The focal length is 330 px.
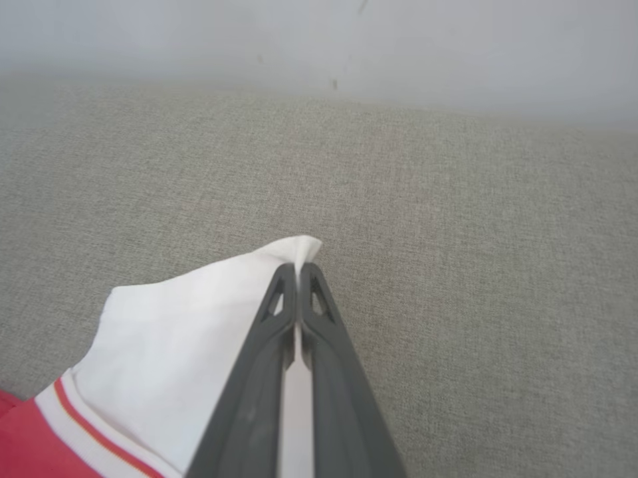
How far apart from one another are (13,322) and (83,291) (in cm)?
3.9

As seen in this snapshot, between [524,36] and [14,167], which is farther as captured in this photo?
[524,36]

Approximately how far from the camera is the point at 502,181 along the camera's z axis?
0.200 meters

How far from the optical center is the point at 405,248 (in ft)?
0.575

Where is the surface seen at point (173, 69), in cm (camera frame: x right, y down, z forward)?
(-18.7, -21.8, 40.7)

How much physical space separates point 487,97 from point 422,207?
23.5 cm

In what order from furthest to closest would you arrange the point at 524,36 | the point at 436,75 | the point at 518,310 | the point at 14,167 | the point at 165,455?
1. the point at 436,75
2. the point at 524,36
3. the point at 14,167
4. the point at 518,310
5. the point at 165,455

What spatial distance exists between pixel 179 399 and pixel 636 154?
305 mm

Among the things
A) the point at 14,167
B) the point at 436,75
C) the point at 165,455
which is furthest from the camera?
the point at 436,75

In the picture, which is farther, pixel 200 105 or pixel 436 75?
pixel 436 75

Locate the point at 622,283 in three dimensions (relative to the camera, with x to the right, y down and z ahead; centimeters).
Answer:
(15.3, 2.3, 16.4)

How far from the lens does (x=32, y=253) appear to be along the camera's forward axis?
181 mm

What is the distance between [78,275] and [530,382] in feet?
0.757

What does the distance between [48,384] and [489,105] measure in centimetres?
43.0

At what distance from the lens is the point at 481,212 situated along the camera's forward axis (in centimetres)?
18.7

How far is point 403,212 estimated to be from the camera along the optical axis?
0.187 meters

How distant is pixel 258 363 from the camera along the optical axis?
0.066 metres

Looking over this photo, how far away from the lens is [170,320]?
0.488ft

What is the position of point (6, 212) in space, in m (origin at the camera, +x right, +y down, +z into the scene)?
(-0.200, -0.017, 0.196)

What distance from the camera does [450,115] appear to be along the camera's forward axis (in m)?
0.236

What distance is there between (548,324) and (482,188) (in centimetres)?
8.3

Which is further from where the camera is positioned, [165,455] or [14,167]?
[14,167]

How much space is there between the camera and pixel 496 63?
1.019 feet
